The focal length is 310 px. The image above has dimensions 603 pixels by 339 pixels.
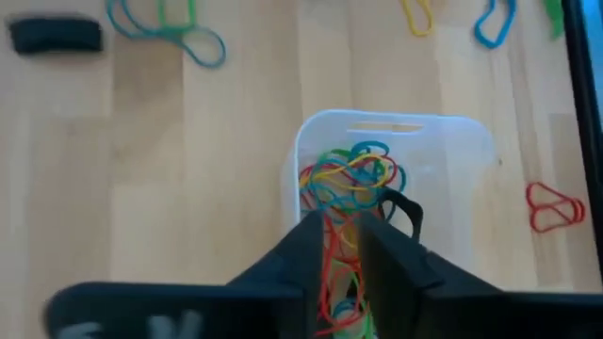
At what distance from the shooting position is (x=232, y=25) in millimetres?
249

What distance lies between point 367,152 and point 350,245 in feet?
0.242

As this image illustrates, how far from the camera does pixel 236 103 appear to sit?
0.794 ft

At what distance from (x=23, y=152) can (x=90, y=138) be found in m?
0.040

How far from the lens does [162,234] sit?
215mm

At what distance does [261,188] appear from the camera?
0.782ft

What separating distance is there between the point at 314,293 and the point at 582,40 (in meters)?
0.472

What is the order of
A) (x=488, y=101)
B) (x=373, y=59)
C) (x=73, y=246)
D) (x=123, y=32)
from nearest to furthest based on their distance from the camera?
(x=73, y=246) → (x=123, y=32) → (x=373, y=59) → (x=488, y=101)

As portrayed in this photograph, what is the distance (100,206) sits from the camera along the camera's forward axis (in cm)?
20.7

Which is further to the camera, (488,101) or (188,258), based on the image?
(488,101)

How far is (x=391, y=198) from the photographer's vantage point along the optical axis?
0.245 metres

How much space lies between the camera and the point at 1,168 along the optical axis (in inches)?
7.68

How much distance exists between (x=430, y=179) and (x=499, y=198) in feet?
0.271

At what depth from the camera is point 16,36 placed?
19.7cm

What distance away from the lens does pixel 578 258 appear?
31.8 centimetres

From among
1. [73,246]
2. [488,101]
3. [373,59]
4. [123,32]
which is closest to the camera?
[73,246]

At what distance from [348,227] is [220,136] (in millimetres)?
121

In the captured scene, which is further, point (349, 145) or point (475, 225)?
point (475, 225)

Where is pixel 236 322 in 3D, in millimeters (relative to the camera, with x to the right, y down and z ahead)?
(-8, 18, 36)

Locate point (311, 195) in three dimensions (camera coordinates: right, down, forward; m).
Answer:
(0.006, 0.017, 0.236)

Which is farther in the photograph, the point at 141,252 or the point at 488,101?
the point at 488,101

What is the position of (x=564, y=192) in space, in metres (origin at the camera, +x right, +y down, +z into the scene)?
(0.282, 0.021, 0.325)

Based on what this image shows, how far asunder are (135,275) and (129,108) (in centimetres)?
11.8
